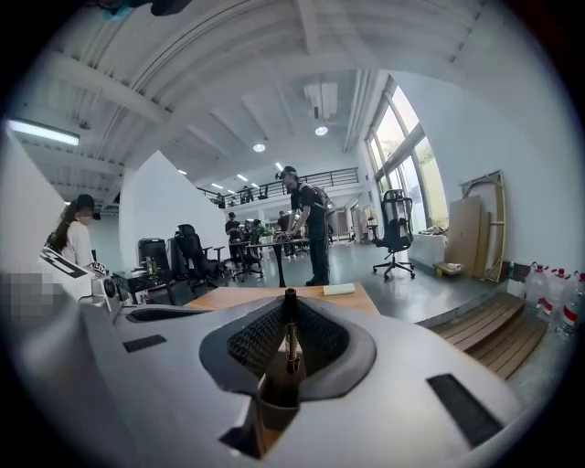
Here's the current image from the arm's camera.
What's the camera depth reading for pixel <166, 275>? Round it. 127 cm
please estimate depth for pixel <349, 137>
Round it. 488 cm
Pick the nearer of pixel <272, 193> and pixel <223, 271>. pixel <223, 271>
